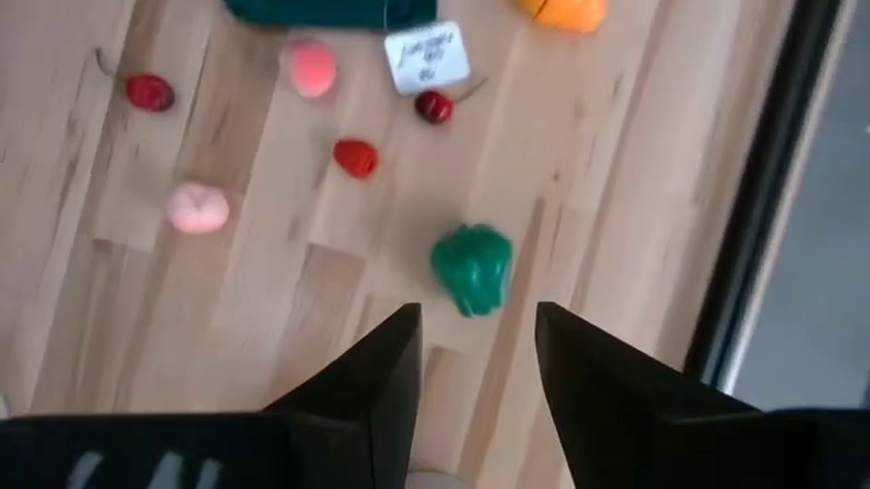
[request] pointing line of jaws within 20 mm of the glossy green toy pepper at [472, 253]
Answer in JSON.
[reply] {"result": false}
